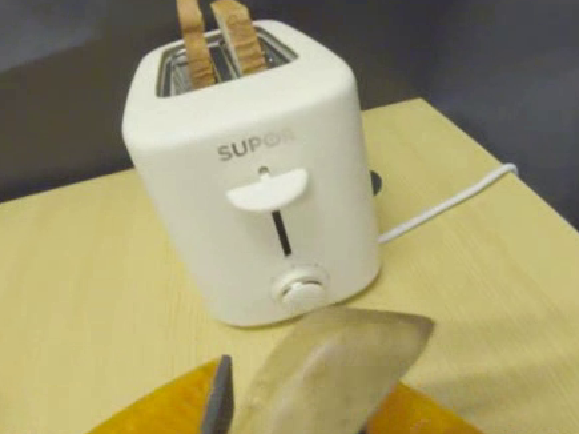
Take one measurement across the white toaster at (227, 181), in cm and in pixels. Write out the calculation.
Actual size ≈ 11.0 cm
Edges: (153, 201), (363, 145)
Size in pixels = √((363 - 153)² + (201 - 145)²) = 217 px
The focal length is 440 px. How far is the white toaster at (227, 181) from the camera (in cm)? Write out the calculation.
Distance = focal length × actual size / size in pixels = 440 × 11.0 / 217 = 22.3 cm
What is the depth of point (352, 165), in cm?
21.9
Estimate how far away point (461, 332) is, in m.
0.232
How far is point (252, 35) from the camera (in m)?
0.253
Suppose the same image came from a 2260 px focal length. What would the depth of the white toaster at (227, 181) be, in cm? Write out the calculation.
Distance = focal length × actual size / size in pixels = 2260 × 11.0 / 217 = 114.6 cm
